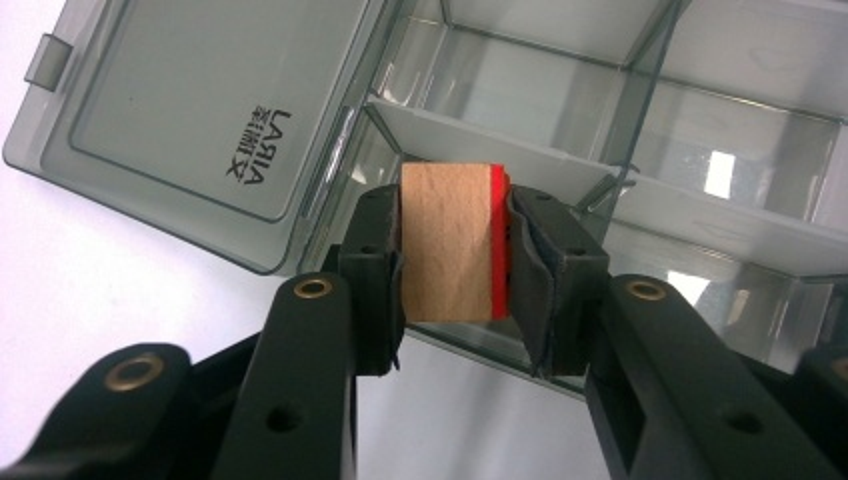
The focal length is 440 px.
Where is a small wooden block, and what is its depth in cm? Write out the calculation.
Pixel: (451, 193)
Edges: (454, 165), (454, 321)
Apparent size = 321 - 165 = 156 px
Actual size ≈ 3.2 cm
Distance from the camera = focal length · actual size / apparent size = 440 · 3.2 / 156 = 9.0 cm
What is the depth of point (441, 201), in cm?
9.0
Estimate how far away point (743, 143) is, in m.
0.130
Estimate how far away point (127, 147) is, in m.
0.159
